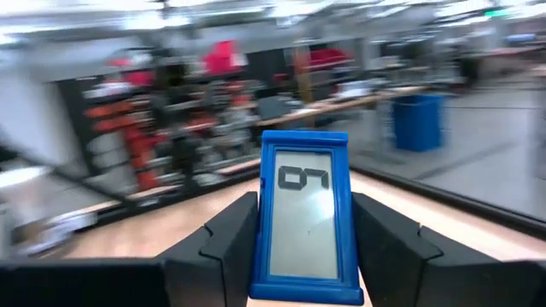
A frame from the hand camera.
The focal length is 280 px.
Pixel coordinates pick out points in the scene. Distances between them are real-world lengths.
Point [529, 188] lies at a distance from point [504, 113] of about 238.9 cm.
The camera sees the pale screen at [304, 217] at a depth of 9.9 cm.
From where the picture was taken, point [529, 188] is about 204.0 cm away.
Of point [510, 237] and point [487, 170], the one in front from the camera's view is point [510, 237].
